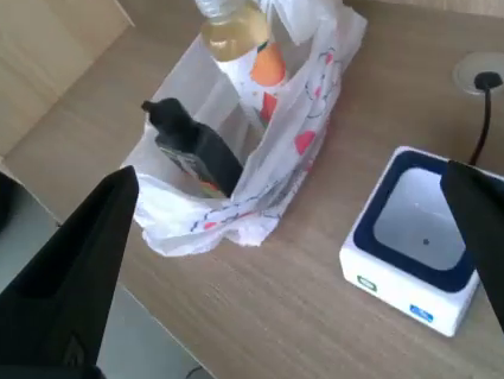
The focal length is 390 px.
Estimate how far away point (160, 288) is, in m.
0.421
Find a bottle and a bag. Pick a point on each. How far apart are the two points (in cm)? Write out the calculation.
Bottle: at (237, 38), depth ≈ 35.3 cm
Bag: at (187, 221), depth ≈ 37.5 cm
Gap across the image ≈ 17.5 cm
Depth gap = 37.5 − 35.3 = 2.2 cm
Total distance = √(gap across the image² + depth gap²) = √(17.5² + 2.2²) = 17.6 cm
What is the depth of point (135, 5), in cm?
69.3
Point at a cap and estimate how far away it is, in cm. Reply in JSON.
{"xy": [216, 4], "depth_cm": 33.5}
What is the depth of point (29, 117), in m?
0.670
